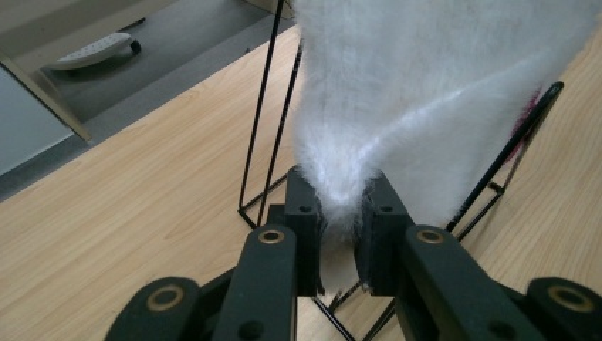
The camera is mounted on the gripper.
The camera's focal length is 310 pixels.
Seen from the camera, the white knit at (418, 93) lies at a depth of 9.0 cm.
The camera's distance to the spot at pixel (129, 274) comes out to 27.7 cm.
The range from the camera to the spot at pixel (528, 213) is 26.5 cm.
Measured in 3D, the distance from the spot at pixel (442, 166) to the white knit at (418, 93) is 3.1 cm.
